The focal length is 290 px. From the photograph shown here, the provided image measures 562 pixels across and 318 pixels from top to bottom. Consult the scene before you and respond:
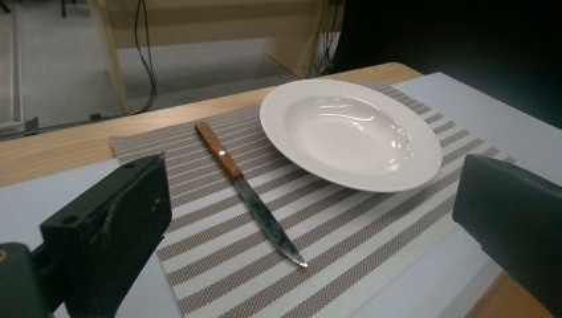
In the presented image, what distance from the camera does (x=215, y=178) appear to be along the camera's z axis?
0.286 meters

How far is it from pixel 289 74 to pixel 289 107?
1.737 metres

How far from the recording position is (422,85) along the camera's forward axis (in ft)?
1.779

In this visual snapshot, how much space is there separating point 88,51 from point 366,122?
2.242 metres

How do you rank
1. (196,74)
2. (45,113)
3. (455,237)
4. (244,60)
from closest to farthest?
(455,237) < (45,113) < (196,74) < (244,60)

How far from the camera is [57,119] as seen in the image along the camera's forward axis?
1376mm

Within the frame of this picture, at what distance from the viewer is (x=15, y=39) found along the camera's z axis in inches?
77.09

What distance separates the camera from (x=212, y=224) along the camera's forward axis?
9.64 inches

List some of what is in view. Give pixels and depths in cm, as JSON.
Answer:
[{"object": "knife", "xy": [252, 195], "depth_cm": 26.9}, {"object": "placemat", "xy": [318, 259], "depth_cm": 23.5}]

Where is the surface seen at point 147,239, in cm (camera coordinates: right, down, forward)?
(-3.6, 2.2, 7.8)

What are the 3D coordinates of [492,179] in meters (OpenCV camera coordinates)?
(0.059, 0.006, 0.079)

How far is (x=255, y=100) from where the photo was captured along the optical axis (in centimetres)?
45.4

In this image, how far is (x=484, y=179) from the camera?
81 mm

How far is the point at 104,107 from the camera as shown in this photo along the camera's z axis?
149.6 centimetres

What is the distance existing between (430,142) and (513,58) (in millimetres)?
461

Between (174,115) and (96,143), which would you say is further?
(174,115)

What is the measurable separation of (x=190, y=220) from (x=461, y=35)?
798mm

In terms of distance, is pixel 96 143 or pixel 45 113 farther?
pixel 45 113
